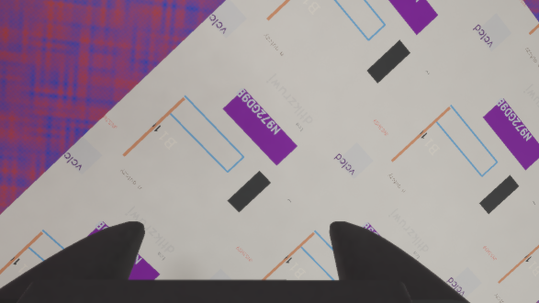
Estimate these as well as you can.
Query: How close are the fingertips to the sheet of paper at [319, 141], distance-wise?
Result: 5.7 cm
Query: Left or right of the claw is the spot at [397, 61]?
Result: right
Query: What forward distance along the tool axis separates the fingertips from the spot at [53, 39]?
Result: 4.5 cm
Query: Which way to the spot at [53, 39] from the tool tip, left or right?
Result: left
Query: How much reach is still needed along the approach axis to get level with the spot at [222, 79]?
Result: 4.7 cm
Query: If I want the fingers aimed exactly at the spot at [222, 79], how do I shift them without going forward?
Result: left 0.8 cm, then up 4.2 cm
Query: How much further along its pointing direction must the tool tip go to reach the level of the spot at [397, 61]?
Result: 5.7 cm
